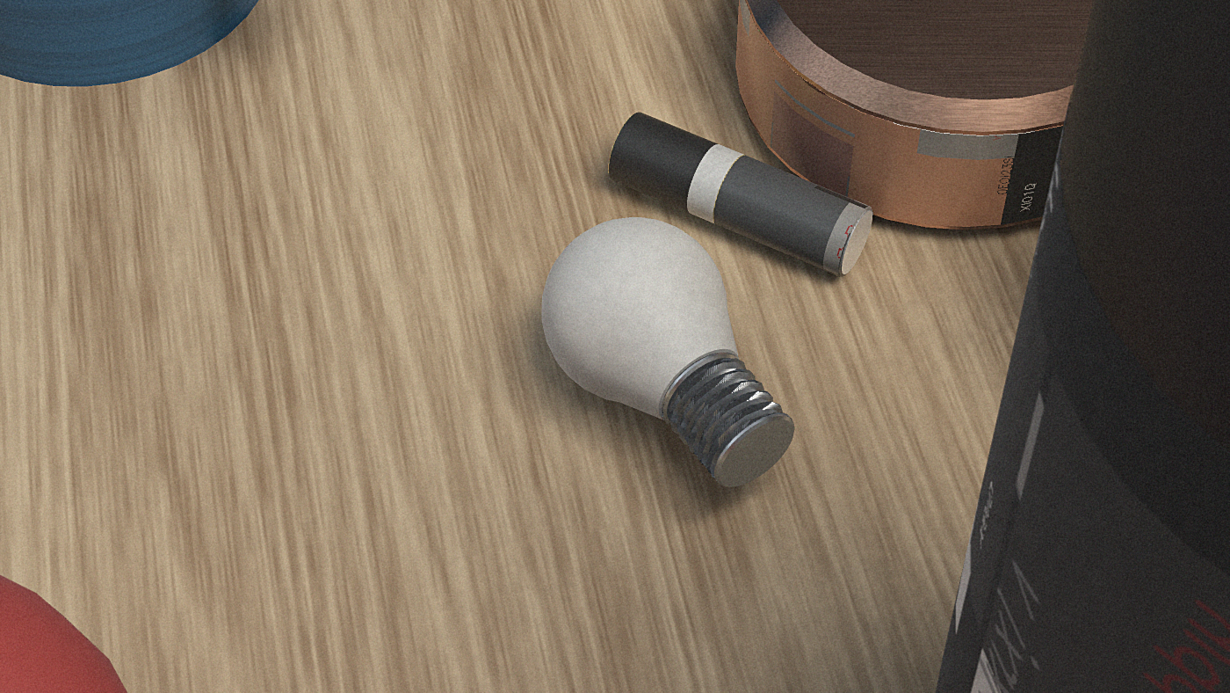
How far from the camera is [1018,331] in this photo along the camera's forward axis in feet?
0.772

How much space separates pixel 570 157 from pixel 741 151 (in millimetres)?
34

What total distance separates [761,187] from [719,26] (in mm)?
59

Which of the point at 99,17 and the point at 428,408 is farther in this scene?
the point at 99,17

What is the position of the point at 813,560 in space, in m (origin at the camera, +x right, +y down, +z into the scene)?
(0.034, 0.037, 0.365)

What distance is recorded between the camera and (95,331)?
1.302ft

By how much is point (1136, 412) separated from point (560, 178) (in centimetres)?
23.1

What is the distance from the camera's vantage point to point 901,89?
384mm

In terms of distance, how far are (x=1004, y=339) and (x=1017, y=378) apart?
16.3 centimetres

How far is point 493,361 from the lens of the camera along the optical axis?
39.1 cm

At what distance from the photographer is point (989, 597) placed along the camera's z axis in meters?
0.255

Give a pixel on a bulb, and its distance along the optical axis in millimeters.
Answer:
[662,342], 361 millimeters

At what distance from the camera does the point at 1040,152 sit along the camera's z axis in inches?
15.34

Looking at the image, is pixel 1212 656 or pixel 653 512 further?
pixel 653 512

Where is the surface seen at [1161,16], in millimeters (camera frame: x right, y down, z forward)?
(45, -27, 174)

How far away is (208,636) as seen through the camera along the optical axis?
357mm

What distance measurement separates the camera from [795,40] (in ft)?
1.292
